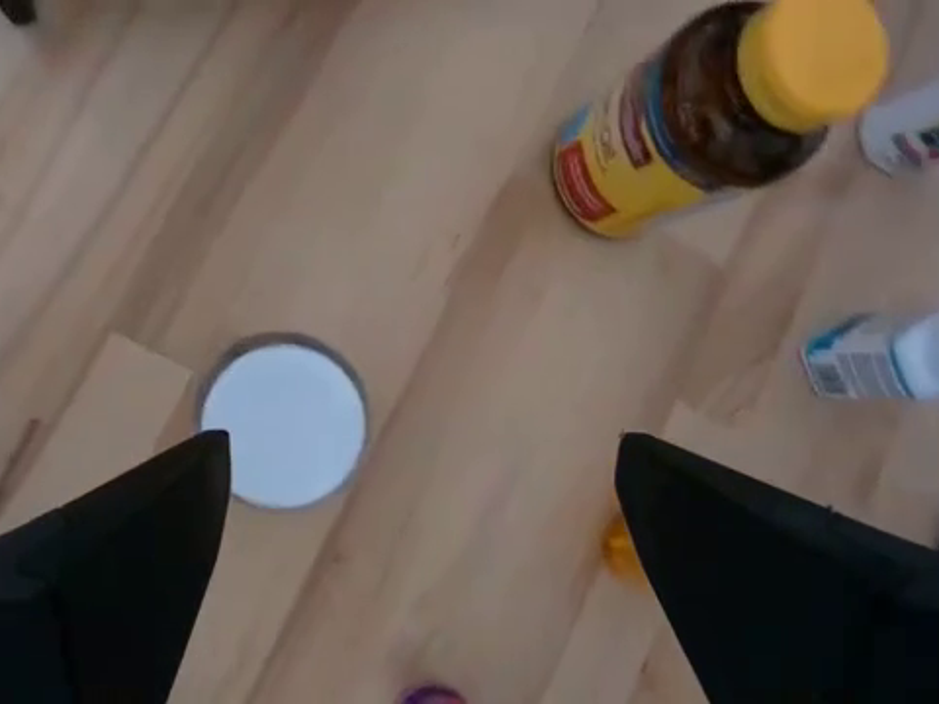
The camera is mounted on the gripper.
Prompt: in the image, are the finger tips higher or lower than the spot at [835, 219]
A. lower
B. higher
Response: A.

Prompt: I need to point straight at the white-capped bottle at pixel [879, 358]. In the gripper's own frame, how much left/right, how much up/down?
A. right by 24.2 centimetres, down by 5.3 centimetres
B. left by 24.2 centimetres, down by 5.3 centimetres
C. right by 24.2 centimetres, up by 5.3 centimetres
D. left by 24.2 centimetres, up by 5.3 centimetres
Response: A.

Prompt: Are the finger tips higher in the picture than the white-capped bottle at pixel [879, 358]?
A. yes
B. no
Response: B.

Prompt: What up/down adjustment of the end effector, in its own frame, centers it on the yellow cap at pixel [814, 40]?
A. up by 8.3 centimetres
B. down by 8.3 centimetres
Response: A.

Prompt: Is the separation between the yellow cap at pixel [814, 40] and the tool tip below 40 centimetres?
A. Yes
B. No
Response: A.

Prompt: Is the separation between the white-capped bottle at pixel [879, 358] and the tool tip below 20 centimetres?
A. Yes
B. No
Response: B.

